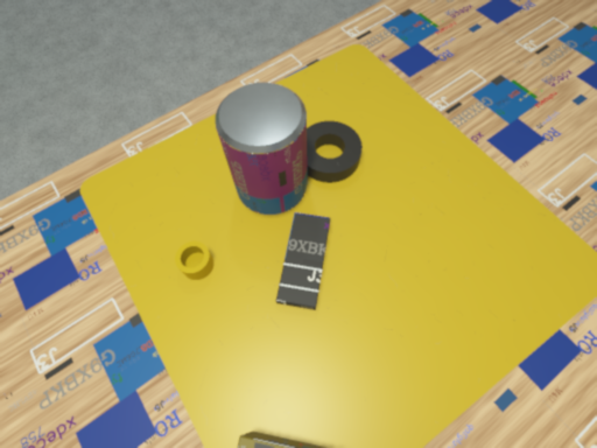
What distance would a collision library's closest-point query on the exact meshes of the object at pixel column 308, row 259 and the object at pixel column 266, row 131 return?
About 0.7 centimeters
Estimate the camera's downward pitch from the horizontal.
About 64 degrees
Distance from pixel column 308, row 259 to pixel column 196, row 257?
About 10.7 centimeters
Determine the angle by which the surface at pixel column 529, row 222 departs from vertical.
About 90 degrees
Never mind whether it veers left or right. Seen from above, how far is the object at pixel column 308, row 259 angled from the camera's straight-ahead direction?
About 13 degrees
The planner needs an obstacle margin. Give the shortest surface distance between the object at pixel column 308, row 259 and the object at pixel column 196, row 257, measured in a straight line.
About 6.6 centimeters
